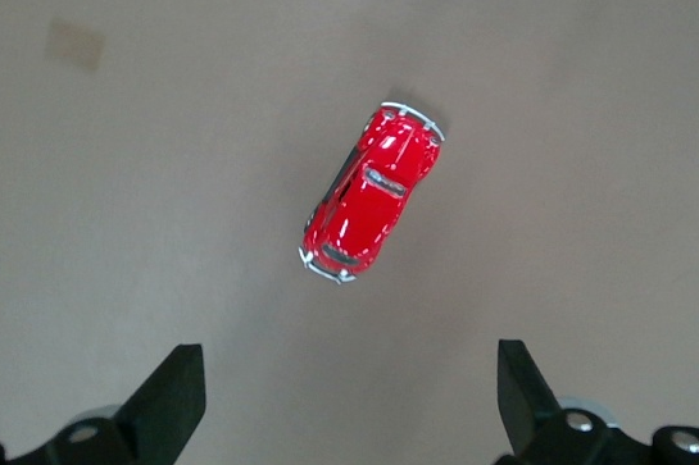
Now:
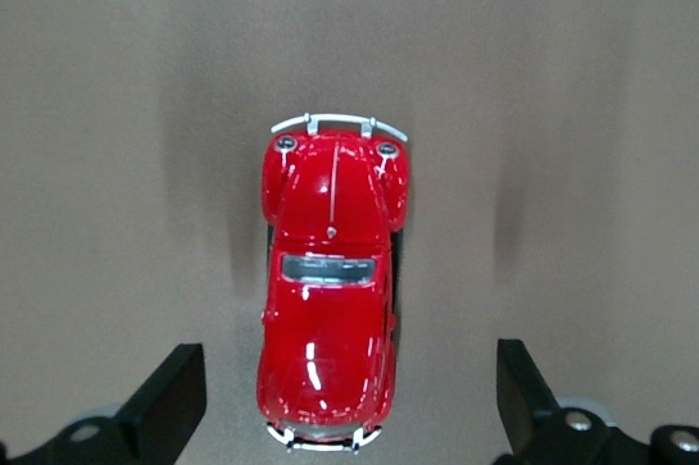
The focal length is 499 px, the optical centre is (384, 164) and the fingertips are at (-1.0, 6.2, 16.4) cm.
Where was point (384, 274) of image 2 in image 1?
[405, 198]
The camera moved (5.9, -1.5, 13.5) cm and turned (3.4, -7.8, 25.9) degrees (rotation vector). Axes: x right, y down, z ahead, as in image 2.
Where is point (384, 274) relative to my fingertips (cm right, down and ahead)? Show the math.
Same point in image 1: (405, 198)
Lens distortion: small
Corrected for the turn = (405, 198) rotated by (-3.4, 7.8, -25.9) degrees = (492, 200)
Parallax in x = 492 - 384 = 108 px
Pixels from centre = 492 - 384 = 108 px
Depth = (focal length * move right - pixels from centre * move ahead) / parallax = (499 * 5.9 - 108 * 13.5) / 108 = (2944.1 - 1458) / 108 = 1486.1 / 108 = 13.8 cm
Right of the camera = (x - centre x) * depth / focal length = (384 - 384) * 13.8 / 499 = 0.0 cm
Down from the camera = (y - centre y) * depth / focal length = (274 - 164) * 13.8 / 499 = 3.0 cm
Offset = (right, down, depth) - fingertips = (0.0, 3.0, 13.8) - (-1.0, 6.2, 16.4) = (1.0, -3.2, -2.6) cm
Between the fingers? no
